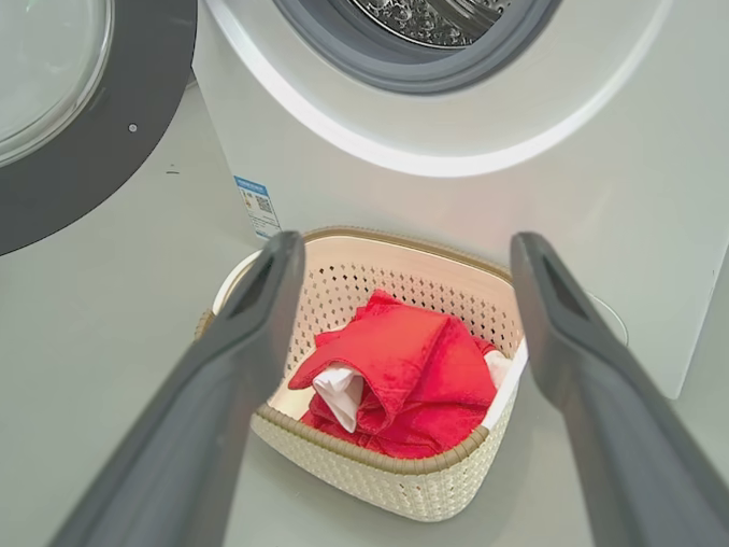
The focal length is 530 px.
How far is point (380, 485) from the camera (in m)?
0.419
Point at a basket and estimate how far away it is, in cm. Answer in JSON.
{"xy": [360, 261], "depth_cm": 58.0}
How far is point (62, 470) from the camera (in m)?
0.557
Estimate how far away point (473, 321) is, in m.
0.539
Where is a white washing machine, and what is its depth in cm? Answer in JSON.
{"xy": [446, 72], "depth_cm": 44.3}
